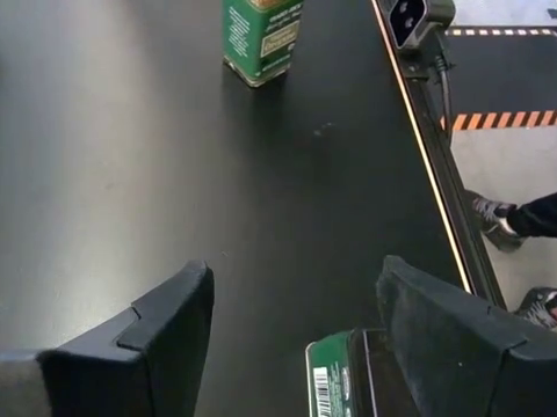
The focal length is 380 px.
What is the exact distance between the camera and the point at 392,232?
0.899 ft

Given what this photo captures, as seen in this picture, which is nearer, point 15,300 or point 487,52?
point 15,300

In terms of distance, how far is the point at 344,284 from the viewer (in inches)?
9.93

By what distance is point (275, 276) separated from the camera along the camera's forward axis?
246mm

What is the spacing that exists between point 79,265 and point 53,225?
33mm

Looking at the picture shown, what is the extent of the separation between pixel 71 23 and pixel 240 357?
29.4 centimetres

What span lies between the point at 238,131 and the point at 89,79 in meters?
0.122

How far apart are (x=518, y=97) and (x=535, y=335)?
155.0 centimetres

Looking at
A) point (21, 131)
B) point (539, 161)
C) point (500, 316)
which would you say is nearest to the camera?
point (500, 316)

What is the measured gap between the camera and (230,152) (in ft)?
0.910

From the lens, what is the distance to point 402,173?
0.972 ft

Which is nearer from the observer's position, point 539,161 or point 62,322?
point 62,322

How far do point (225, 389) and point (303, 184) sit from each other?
14.6 cm

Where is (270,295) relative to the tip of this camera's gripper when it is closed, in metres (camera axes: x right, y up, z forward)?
(-0.010, -0.036, 0.131)

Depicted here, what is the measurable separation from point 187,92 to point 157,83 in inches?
0.96

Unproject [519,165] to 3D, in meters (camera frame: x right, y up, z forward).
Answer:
(0.761, 0.138, 1.222)

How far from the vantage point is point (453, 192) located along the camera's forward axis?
0.295 metres

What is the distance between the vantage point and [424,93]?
1.088 ft

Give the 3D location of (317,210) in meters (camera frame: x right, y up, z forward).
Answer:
(0.027, -0.001, 0.271)

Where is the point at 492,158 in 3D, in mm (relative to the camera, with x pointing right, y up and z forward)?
(671, 159, 1211)

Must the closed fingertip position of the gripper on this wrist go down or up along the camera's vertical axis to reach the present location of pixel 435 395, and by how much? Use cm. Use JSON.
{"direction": "down", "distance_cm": 1.8}

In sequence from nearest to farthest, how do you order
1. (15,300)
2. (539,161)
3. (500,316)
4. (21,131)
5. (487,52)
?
(500,316) → (15,300) → (21,131) → (539,161) → (487,52)

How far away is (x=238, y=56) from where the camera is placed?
0.286 metres

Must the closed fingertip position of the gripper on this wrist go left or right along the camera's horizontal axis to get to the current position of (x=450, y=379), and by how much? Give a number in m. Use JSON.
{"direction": "right", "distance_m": 0.028}

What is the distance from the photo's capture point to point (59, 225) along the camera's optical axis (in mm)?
234

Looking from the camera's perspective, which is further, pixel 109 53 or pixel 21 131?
pixel 109 53

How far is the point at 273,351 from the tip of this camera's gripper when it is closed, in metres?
0.136
